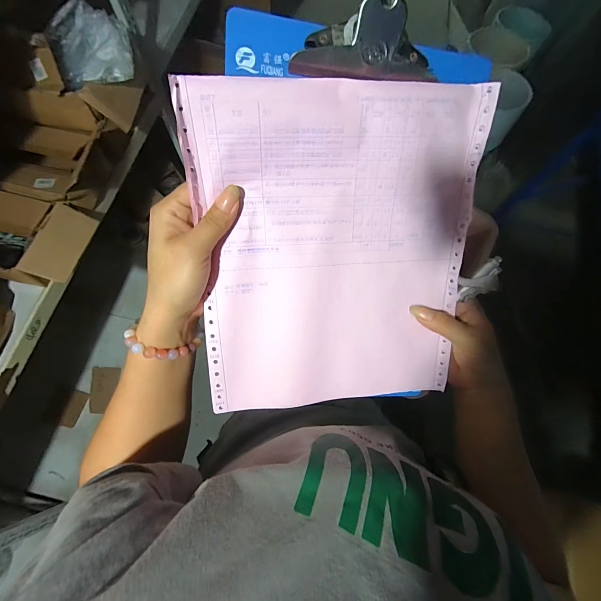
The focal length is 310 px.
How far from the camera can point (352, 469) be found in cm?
21.0

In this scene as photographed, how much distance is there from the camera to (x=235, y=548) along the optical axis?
162mm

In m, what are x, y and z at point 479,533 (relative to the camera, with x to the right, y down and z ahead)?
(0.124, 0.160, 0.211)

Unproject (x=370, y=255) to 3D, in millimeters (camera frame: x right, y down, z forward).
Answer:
(63, -40, 277)

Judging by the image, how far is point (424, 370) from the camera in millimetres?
324

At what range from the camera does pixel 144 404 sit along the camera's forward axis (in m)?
0.29

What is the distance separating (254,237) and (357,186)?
9.5 cm

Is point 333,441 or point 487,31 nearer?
point 333,441

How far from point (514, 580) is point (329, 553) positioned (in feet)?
0.41

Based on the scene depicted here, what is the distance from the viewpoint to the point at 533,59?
6.444 feet

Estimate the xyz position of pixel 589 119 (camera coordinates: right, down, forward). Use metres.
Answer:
(1.282, -0.801, 1.356)

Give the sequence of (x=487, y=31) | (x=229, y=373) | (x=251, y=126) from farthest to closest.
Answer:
(x=487, y=31)
(x=229, y=373)
(x=251, y=126)

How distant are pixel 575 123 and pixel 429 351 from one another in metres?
1.82

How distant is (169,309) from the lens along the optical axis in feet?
0.80

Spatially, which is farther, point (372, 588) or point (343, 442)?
point (343, 442)

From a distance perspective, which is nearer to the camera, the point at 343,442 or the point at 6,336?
the point at 343,442

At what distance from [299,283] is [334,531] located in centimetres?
17.8

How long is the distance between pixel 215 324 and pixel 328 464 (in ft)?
0.48

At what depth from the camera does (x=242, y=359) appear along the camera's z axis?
0.28 m

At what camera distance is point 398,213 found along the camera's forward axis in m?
0.27

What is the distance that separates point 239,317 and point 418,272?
0.17 metres

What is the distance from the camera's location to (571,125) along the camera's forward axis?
144.4 centimetres

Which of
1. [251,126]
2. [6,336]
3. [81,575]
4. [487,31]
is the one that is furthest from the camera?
[487,31]
